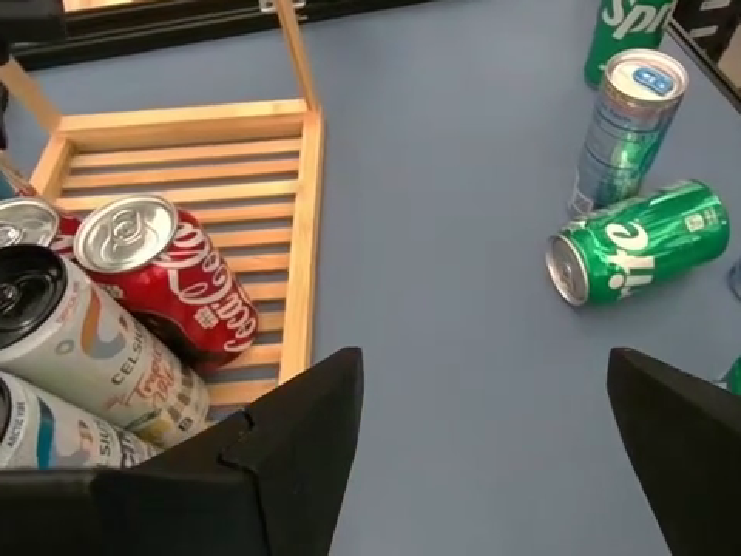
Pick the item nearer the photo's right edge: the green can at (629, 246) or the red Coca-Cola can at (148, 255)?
the green can
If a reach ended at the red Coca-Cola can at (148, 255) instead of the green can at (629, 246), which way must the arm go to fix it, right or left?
right
